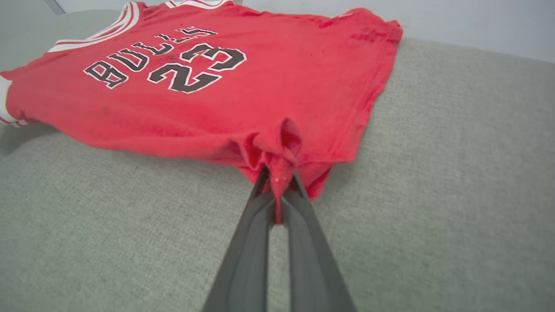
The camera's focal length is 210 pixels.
Distance of the point at (273,285) from camera < 20 cm?
yep
Distance of the point at (389,29) from camera < 10 cm?
nope
Distance of the point at (62,165) from camera < 13 cm?
nope
Distance of the point at (176,64) from camera < 30 cm?
yep
Distance of the point at (46,142) from camera < 36 cm?
yep
Distance of the point at (103,75) from camera < 10 cm?
nope
camera to the point at (373,99) distance pls
In cm, please.
19.2
